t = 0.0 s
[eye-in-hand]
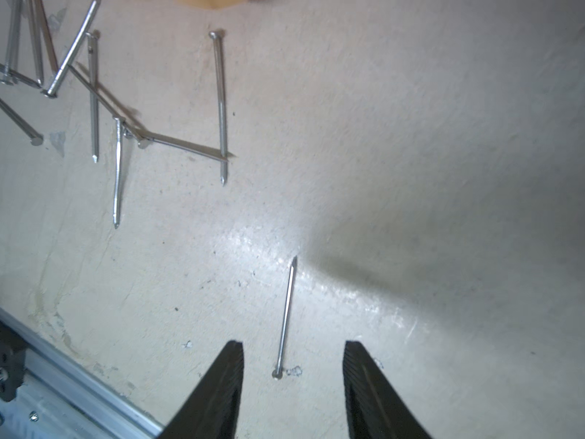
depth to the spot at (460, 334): 12.7cm
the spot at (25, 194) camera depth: 21.1cm
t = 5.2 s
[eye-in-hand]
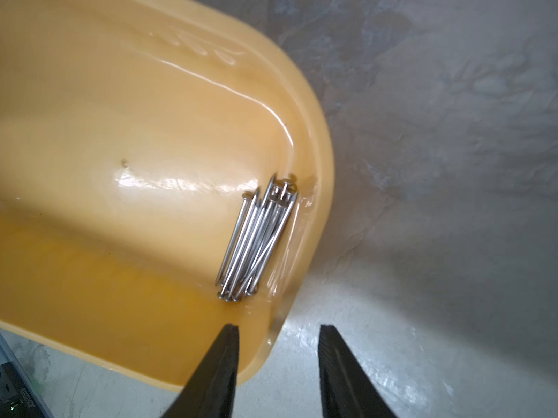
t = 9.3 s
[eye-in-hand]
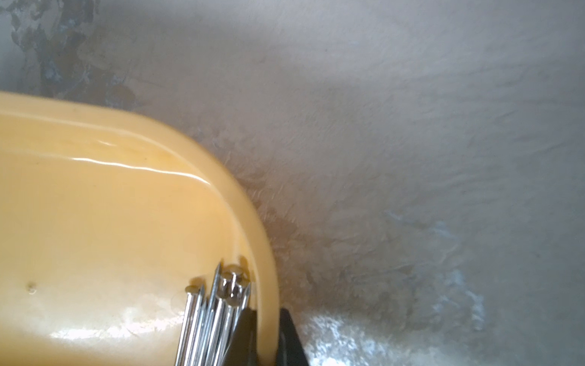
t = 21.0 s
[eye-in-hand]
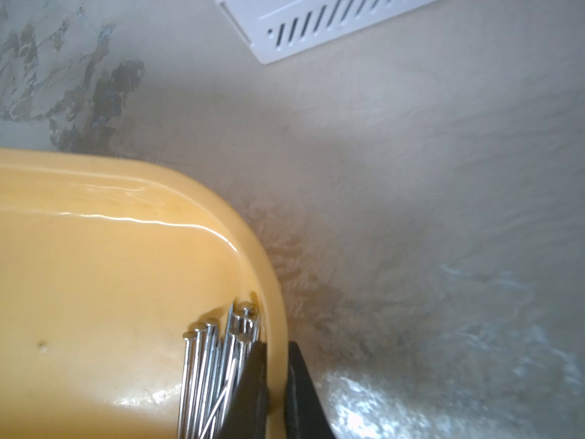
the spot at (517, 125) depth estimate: 9.7cm
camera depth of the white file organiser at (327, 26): 11.3cm
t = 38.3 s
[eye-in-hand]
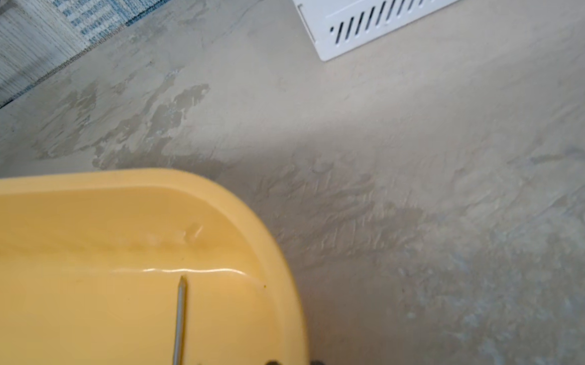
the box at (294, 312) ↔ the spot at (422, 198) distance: 8.8cm
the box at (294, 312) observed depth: 8.9cm
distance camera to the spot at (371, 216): 15.7cm
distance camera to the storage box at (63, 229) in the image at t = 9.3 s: 11.9cm
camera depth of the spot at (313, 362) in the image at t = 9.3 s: 12.3cm
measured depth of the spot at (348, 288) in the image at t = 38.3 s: 14.6cm
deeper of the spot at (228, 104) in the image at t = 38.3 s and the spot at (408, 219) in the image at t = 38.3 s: the spot at (228, 104) in the image at t = 38.3 s
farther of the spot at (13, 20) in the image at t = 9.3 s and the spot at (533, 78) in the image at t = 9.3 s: the spot at (13, 20) in the image at t = 9.3 s
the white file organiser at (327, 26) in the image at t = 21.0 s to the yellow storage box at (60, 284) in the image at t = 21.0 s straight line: 18.0cm
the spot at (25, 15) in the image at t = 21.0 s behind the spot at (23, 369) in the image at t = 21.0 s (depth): 11.7cm
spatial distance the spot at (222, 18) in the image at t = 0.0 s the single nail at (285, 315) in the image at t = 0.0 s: 16.2cm
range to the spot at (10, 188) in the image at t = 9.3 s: 11.5cm
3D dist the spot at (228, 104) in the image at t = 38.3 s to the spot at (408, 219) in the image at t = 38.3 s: 15.8cm
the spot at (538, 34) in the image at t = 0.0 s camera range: 9.7cm
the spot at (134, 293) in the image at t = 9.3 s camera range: 12.2cm
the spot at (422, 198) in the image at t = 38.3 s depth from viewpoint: 15.0cm
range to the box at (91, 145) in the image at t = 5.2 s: 15.0cm
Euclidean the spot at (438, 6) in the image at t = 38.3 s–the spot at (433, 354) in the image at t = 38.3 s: 17.2cm
